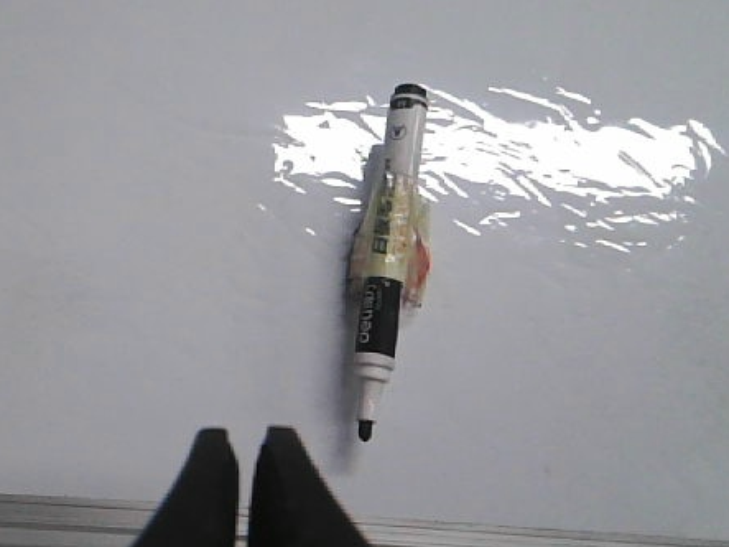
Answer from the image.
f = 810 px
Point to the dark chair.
I'd need a view that shows the dark chair, and this one doesn't.
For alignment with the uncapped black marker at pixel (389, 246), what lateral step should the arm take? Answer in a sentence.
The horizontal offset in the image from the tool tip to the uncapped black marker at pixel (389, 246) is 5.3 centimetres right.
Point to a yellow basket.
I don't see any yellow basket in this image.
